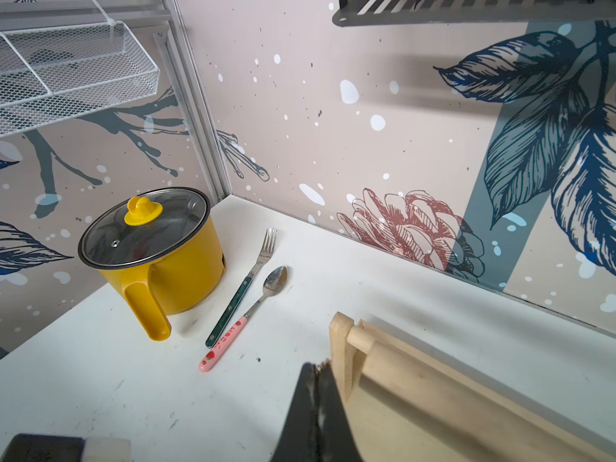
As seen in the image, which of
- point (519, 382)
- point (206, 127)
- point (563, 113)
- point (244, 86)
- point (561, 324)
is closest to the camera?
point (563, 113)

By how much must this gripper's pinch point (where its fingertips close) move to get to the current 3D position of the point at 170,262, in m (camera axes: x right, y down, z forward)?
(-0.183, -0.012, 0.250)

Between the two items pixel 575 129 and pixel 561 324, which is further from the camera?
pixel 561 324

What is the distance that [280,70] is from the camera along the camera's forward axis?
1.419ft

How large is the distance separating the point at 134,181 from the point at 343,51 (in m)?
0.453

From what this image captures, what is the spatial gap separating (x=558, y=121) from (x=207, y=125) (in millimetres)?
602

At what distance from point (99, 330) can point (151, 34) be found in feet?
1.523

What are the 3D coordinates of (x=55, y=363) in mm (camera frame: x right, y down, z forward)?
(-350, 171, 372)

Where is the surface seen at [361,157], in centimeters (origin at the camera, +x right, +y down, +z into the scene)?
(9.2, -11.7, 43.7)

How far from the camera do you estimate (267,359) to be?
0.350m

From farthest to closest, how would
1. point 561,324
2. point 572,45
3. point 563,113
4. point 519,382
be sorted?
point 561,324 → point 519,382 → point 563,113 → point 572,45

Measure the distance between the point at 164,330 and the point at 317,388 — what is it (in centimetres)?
34.1

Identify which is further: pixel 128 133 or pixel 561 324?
pixel 128 133

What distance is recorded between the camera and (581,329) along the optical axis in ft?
1.113

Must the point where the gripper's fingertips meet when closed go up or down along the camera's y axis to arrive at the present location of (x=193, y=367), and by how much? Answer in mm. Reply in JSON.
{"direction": "down", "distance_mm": 120}

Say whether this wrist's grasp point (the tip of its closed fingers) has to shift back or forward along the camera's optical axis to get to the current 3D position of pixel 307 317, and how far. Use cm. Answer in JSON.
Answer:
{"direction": "forward", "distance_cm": 29.5}

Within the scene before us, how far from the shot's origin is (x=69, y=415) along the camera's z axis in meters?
0.322

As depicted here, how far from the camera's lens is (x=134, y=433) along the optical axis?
0.302 m

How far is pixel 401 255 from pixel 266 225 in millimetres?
279

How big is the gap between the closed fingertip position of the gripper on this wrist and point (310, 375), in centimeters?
1.1

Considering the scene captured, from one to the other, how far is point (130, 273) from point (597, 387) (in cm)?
56.3

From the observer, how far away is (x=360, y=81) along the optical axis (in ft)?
1.227

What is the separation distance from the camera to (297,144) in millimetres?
497

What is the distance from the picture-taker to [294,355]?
0.350m

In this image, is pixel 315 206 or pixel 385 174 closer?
pixel 385 174

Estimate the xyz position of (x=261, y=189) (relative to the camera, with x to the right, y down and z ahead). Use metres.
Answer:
(-0.110, -0.092, 0.623)

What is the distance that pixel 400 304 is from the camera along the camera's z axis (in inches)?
15.42
